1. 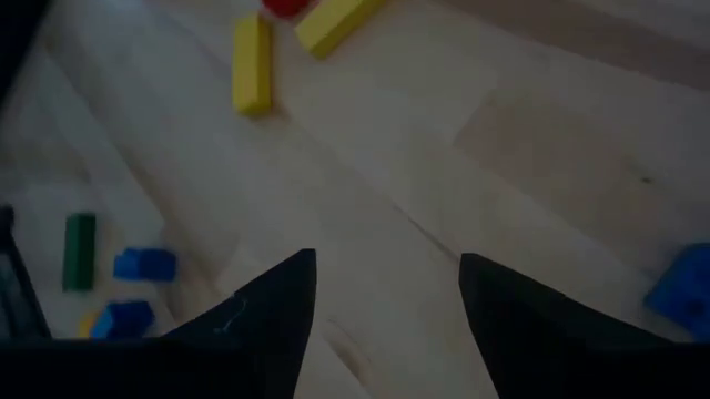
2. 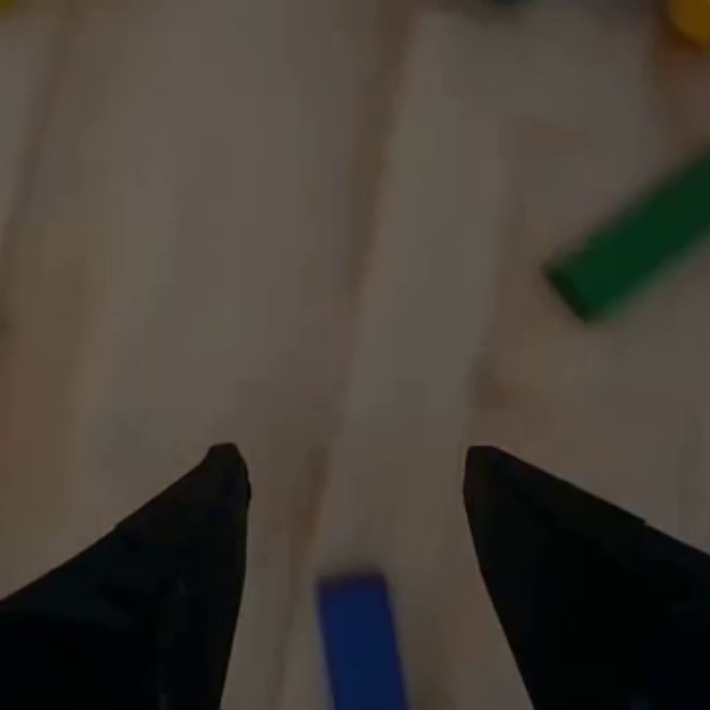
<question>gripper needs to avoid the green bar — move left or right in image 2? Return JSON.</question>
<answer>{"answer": "left"}</answer>
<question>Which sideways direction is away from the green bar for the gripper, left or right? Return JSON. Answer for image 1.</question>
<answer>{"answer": "right"}</answer>
